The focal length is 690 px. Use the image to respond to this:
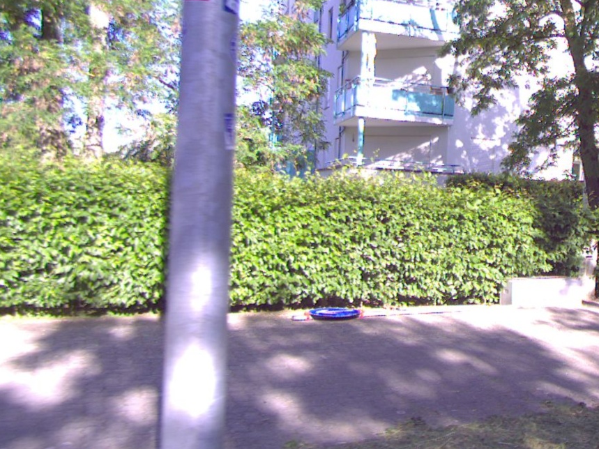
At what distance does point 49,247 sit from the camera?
281 inches

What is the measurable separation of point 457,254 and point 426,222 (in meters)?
0.59

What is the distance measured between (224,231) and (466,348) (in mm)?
4593

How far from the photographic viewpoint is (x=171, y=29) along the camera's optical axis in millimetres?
1987

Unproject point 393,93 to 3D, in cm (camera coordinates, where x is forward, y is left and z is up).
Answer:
(2327, -322, 429)

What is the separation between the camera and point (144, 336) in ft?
21.0

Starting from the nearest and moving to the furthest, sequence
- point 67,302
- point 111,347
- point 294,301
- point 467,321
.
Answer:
point 111,347 < point 467,321 < point 67,302 < point 294,301

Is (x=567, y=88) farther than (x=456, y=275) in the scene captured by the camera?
Yes

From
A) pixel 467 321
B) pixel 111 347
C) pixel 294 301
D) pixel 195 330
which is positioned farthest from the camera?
pixel 294 301

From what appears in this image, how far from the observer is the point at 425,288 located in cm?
832

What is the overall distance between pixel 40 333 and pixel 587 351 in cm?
489

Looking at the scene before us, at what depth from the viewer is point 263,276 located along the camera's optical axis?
7.71m

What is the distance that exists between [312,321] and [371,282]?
4.33 feet

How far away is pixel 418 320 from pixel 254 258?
6.32 feet

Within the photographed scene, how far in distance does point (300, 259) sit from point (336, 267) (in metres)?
0.45

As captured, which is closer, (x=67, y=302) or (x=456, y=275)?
(x=67, y=302)

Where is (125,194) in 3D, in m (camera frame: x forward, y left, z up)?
(7.20, 1.64, 0.27)

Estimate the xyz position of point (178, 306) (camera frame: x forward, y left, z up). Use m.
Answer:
(7.87, 1.26, -0.86)

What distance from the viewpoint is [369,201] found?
26.3 feet

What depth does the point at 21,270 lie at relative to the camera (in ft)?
25.5

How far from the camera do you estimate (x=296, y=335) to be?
649 centimetres

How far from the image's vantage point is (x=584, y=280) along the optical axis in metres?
9.22

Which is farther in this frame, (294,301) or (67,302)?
(294,301)
